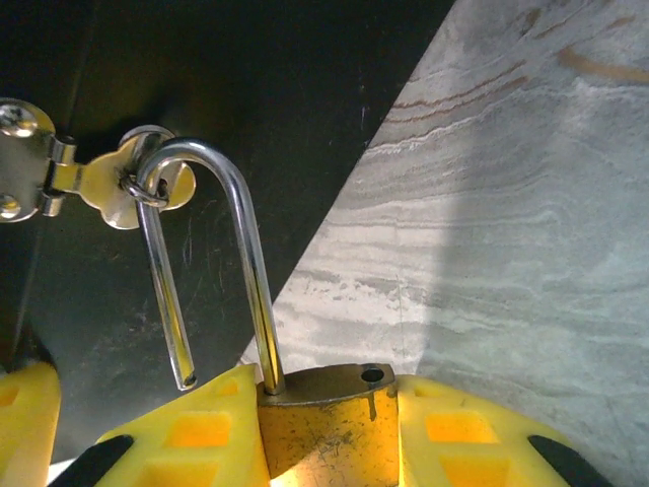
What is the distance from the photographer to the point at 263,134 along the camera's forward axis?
0.092 metres

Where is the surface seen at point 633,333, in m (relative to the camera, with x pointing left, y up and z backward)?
(-0.053, -0.015, -0.067)

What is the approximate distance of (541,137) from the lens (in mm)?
80

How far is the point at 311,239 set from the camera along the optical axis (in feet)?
0.412

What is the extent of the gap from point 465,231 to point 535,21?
0.046 m

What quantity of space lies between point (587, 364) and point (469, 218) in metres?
0.036

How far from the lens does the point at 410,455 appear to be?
0.196 ft

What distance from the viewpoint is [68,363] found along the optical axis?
0.369 feet

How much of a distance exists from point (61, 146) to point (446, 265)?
0.271ft

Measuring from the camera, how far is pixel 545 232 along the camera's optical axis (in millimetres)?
78

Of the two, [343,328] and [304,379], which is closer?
[304,379]

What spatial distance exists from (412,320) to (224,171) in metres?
0.057

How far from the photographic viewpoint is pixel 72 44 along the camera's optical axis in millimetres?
65

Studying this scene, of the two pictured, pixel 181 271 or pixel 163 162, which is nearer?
pixel 163 162

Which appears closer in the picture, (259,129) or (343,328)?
(259,129)

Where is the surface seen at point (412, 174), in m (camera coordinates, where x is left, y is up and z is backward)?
(-0.022, 0.018, -0.101)

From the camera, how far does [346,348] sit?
0.369 feet

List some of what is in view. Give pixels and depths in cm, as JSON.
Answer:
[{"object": "padlock", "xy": [328, 432], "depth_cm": 7.6}, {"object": "marble desk", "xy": [527, 202], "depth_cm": 8.1}]
